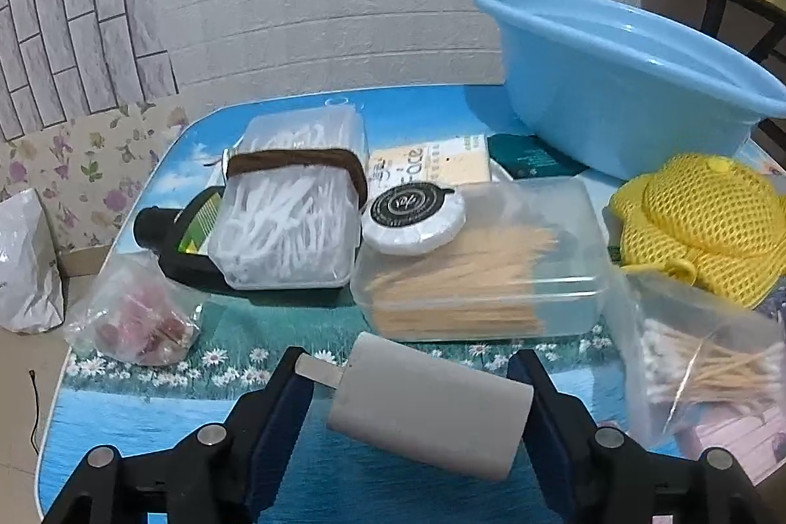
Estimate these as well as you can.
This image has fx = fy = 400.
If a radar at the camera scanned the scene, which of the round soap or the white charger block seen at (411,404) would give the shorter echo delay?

The white charger block.

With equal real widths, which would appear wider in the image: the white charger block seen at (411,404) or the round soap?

The white charger block.

